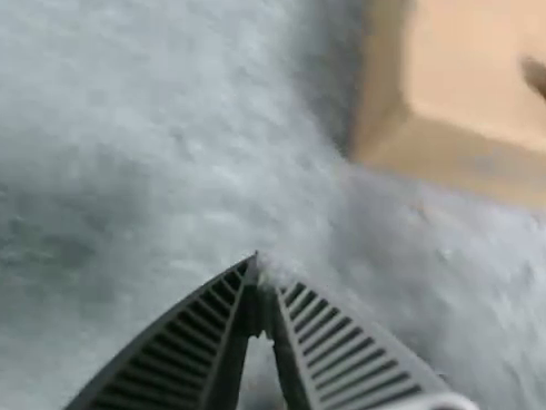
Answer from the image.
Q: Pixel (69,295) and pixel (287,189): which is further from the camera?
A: pixel (287,189)
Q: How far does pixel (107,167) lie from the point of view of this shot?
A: 7 inches
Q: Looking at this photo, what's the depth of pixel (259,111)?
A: 8 inches
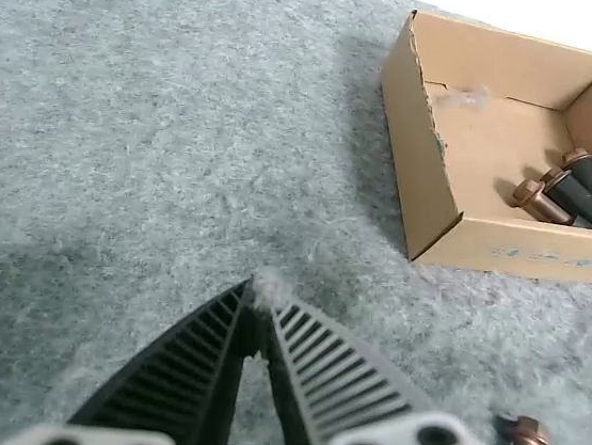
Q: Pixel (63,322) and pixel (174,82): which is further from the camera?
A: pixel (174,82)
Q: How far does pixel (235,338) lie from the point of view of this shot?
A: 4 inches
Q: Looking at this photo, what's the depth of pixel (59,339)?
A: 8 inches
